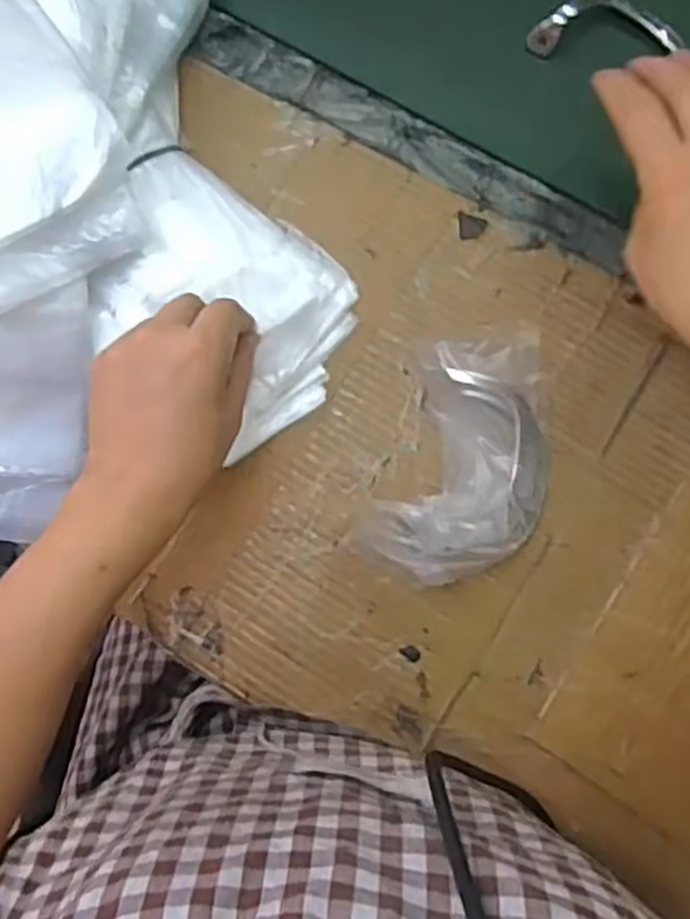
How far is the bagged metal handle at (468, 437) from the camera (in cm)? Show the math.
Endpoints: (522, 333), (431, 586)
Real size ≈ 15.0 cm
Apparent size = √((522 - 431)² + (586 - 333)²) = 269 px
Focal length ≈ 810 px
Distance = focal length · real size / apparent size = 810 · 15.0 / 269 = 45.2 cm
